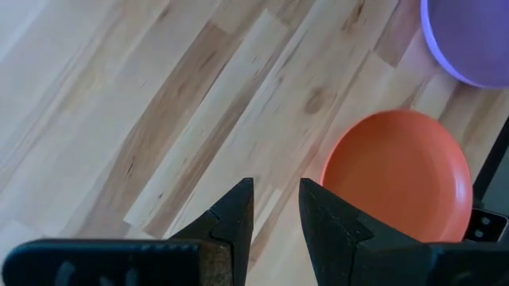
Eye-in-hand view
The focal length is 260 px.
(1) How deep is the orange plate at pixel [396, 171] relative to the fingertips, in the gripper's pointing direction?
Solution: It's 19.5 cm.
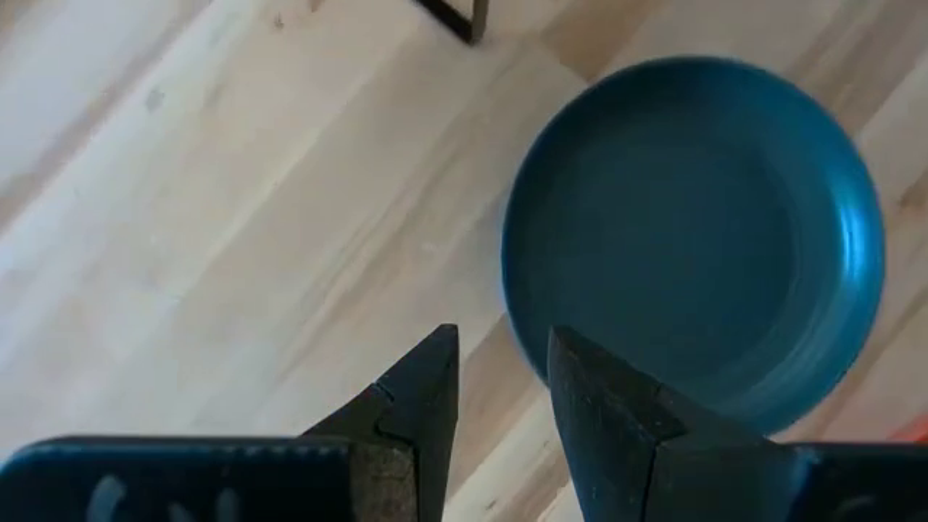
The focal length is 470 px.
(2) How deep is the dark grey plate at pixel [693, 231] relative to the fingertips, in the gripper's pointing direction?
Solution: It's 14.9 cm.
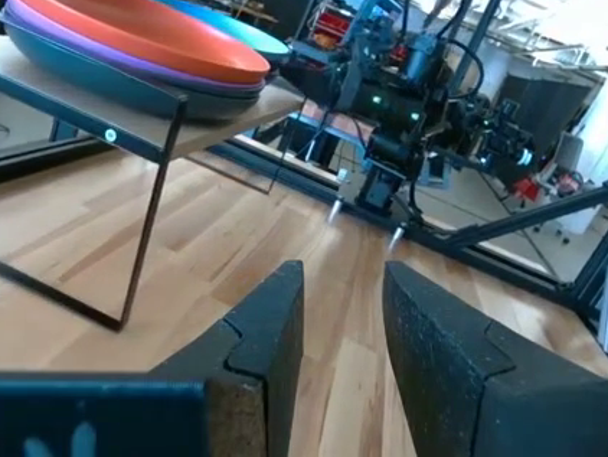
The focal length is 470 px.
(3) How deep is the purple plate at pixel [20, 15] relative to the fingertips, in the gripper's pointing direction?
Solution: It's 25.6 cm.
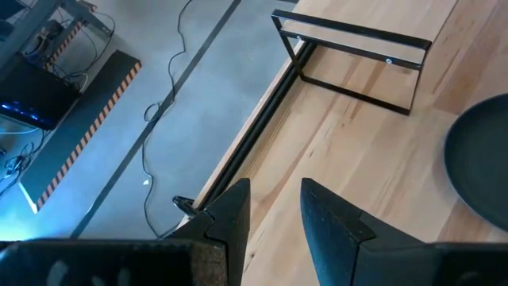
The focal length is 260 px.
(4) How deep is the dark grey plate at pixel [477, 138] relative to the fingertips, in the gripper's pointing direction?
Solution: It's 24.3 cm.
